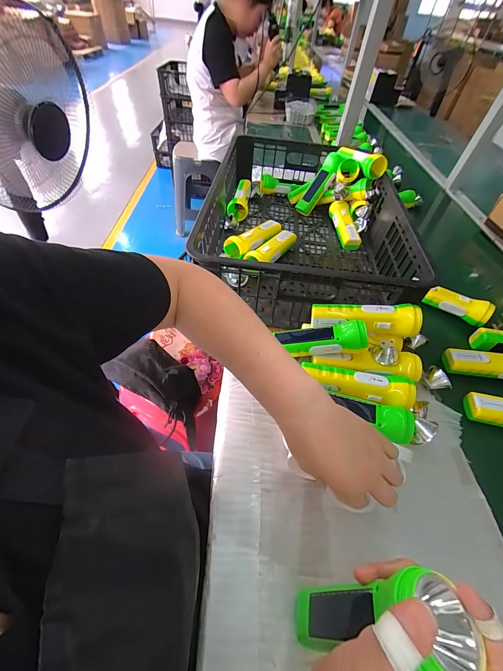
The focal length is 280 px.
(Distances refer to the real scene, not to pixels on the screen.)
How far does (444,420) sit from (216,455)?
0.325 meters

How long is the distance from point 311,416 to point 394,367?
220 millimetres

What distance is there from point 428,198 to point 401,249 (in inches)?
19.17

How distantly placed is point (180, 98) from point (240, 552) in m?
1.736

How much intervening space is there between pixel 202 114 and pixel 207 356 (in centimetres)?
106.5

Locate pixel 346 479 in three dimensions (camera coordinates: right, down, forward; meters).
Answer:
(0.086, 0.130, 0.250)

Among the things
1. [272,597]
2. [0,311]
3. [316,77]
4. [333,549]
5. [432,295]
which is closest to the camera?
[0,311]

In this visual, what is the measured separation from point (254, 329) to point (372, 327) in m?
0.226

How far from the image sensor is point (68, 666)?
121 mm

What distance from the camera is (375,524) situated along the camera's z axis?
319 millimetres

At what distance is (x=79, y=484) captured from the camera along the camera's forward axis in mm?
169

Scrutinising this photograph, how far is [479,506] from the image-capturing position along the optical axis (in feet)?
1.067

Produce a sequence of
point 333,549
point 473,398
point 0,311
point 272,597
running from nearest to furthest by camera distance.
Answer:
1. point 0,311
2. point 272,597
3. point 333,549
4. point 473,398

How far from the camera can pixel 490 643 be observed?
0.515 feet

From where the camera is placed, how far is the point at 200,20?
1.289 m

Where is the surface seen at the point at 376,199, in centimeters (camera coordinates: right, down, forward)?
(27.7, -30.2, 61.3)

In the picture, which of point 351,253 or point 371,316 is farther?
point 351,253

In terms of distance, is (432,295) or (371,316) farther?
(432,295)

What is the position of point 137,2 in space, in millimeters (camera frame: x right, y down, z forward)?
(-642, -1869, 1548)

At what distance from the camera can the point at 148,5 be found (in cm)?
159.6

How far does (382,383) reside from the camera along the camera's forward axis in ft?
1.263

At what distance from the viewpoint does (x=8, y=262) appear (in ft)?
0.550

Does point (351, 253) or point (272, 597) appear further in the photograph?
point (351, 253)
